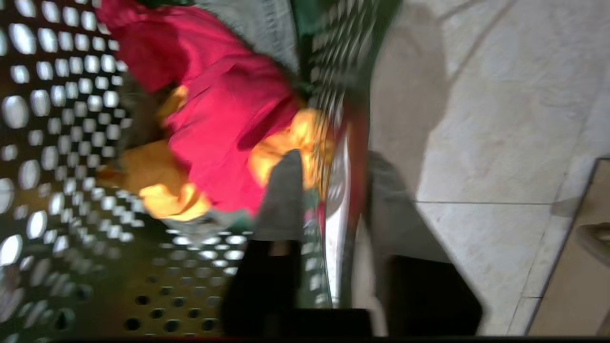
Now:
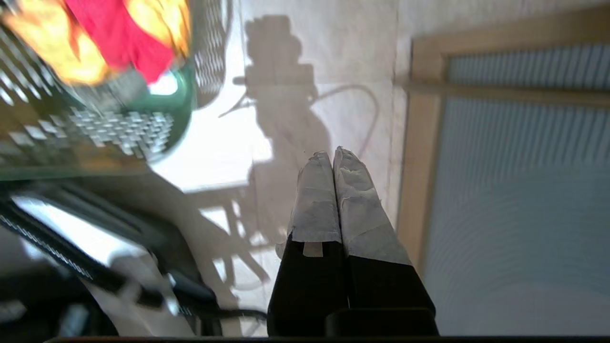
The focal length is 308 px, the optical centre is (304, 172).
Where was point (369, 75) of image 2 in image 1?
[520, 199]
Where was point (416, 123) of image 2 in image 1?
[576, 265]
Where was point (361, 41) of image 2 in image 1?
[520, 157]
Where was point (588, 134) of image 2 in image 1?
out of view
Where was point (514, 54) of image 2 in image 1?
out of view
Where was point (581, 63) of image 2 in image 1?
out of view
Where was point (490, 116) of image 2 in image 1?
out of view
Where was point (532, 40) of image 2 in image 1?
out of view
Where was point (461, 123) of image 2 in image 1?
out of view
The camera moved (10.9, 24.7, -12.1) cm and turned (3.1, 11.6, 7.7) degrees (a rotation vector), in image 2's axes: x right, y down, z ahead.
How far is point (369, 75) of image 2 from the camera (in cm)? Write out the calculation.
In image 1: (520, 199)
Lens distortion: small
With the camera's turn undone = (520, 199) rotated by (-3.1, -11.6, -7.7) degrees = (441, 190)
Disparity in y = 190 − 75 = 115 px
Pixels from centre = 190 − 172 = 18 px
Depth = (focal length × move down − pixels from centre × move ahead) ÷ disparity = (308 × 24.7 − 18 × (-12.1)) ÷ 115 = (7607.6 − (-217.8)) ÷ 115 = 7825.4 ÷ 115 = 68.0 cm
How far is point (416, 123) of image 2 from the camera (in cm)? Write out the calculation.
In image 1: (576, 265)
Lens distortion: small
With the camera's turn undone = (576, 265) rotated by (-3.1, -11.6, -7.7) degrees = (493, 240)
Disparity in y = 240 − 123 = 117 px
Pixels from centre = 240 − 172 = 68 px
Depth = (focal length × move down − pixels from centre × move ahead) ÷ disparity = (308 × 24.7 − 68 × (-12.1)) ÷ 117 = (7607.6 − (-822.8)) ÷ 117 = 8430.4 ÷ 117 = 72.1 cm
